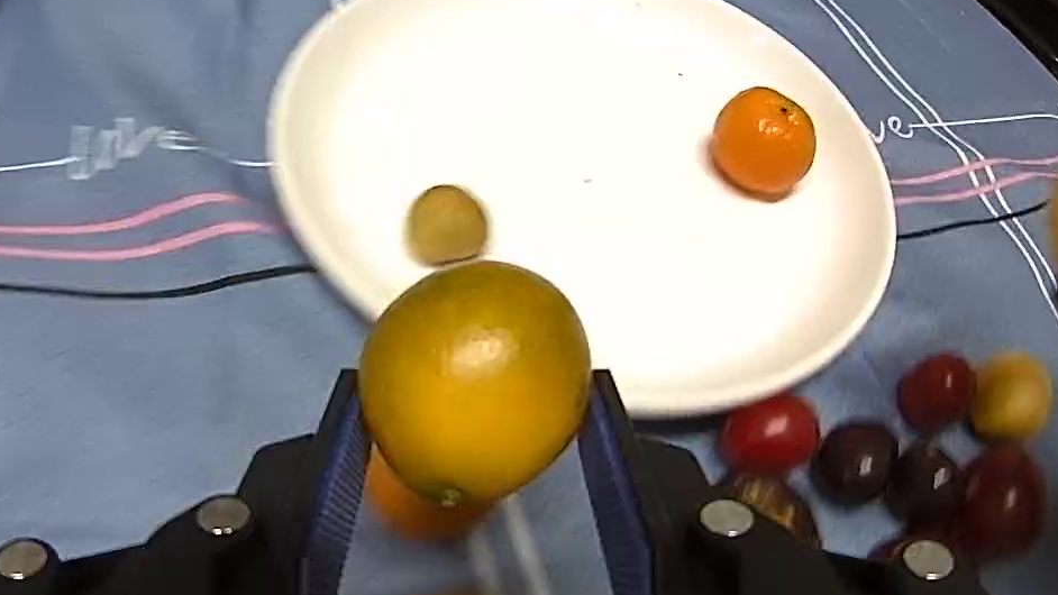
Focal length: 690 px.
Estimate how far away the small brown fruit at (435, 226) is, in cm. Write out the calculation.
True size ≈ 2.8 cm
Edges: (404, 233), (487, 216)
Size in the image = √((487 − 404)² + (233 − 216)²) = 85 px
Distance = focal length × true size / size in the image = 690 × 2.8 / 85 = 22.7 cm
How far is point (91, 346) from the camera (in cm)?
21.0
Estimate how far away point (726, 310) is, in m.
0.241
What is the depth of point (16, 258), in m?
0.227
